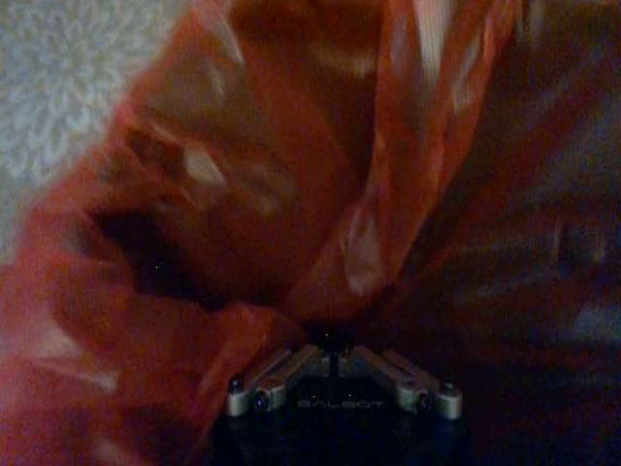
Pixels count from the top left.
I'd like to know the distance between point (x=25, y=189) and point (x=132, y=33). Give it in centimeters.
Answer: ~24.7cm
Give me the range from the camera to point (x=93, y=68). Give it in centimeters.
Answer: ~47.9cm
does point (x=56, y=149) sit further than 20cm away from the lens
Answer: yep
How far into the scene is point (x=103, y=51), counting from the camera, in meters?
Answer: ~0.494m
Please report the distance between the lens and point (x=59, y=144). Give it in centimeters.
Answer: ~42.2cm
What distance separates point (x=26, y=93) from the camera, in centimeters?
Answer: ~45.2cm
